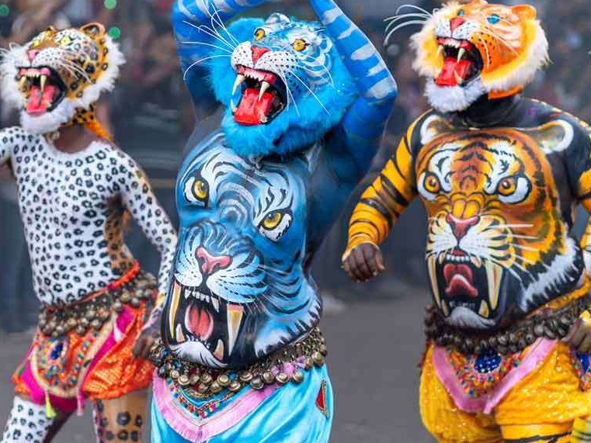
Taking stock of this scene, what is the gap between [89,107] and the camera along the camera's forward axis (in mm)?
10500

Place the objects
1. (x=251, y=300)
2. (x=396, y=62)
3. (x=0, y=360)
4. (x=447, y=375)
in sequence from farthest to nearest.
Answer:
(x=396, y=62), (x=0, y=360), (x=447, y=375), (x=251, y=300)

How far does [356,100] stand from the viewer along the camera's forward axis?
8.26 meters

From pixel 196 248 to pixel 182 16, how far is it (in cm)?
121

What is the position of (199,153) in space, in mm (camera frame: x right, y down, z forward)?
(-290, -207, 8325)

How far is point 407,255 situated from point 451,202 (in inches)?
563

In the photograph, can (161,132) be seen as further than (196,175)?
Yes

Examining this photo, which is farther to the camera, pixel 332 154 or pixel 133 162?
pixel 133 162

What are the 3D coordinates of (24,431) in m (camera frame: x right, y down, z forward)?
(-1.00, 0.77, 10.07)

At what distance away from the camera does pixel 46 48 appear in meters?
10.4

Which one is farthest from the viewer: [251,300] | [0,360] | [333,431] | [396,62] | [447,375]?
[396,62]

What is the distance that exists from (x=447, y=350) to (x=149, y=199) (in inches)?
55.7

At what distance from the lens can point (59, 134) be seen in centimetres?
1041

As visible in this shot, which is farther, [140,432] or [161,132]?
[161,132]

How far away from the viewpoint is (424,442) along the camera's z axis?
591 inches

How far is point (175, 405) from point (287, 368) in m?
0.37

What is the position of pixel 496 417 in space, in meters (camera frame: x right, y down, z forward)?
(0.68, 0.67, 9.34)

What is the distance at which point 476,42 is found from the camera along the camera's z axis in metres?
9.26

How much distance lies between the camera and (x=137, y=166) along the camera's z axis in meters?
10.5

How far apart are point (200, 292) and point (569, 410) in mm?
1710

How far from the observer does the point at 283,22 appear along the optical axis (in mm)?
8381

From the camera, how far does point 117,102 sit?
20.3m

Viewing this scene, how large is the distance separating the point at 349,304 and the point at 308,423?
1466 centimetres
